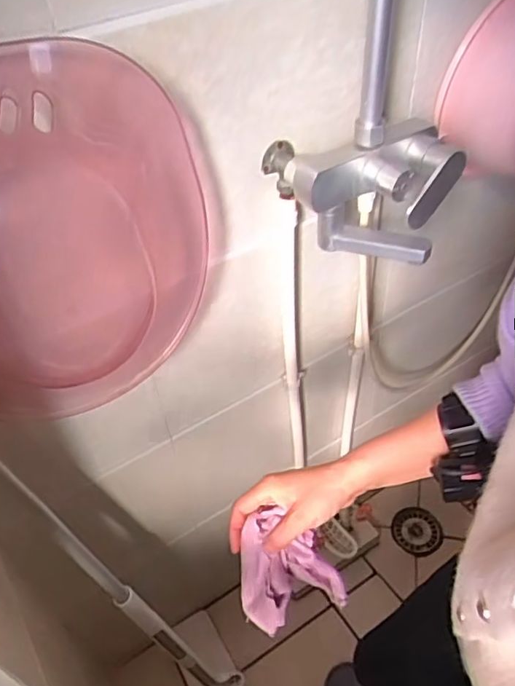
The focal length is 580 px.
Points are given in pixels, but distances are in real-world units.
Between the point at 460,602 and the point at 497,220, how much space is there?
35.84 inches

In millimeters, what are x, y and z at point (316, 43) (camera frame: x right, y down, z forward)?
(69, -349, 677)

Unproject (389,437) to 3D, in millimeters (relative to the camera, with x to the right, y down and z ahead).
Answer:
(126, 90, 551)

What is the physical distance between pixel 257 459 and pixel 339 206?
653 millimetres

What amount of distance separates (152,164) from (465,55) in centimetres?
47.3

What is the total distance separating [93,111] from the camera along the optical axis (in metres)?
0.576

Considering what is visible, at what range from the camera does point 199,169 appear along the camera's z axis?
68.0cm

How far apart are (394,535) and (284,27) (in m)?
1.336

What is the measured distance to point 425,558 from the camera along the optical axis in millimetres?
1559

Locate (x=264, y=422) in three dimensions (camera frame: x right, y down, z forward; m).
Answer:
(0.014, 0.153, 1.113)

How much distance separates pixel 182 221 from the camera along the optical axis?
0.722 m

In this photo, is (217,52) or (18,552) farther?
(18,552)

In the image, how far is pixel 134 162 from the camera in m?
0.617

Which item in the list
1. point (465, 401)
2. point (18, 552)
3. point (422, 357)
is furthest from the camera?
point (422, 357)

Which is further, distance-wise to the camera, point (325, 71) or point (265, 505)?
point (325, 71)

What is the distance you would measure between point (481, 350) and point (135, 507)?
93.1 cm

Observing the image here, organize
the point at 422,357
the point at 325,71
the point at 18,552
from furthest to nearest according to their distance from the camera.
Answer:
the point at 422,357, the point at 18,552, the point at 325,71

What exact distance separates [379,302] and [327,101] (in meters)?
0.457

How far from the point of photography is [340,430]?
131.3cm

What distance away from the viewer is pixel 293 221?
817 millimetres

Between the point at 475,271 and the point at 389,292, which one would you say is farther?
the point at 475,271

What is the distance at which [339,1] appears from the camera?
657 mm

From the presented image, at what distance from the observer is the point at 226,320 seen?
0.859 m
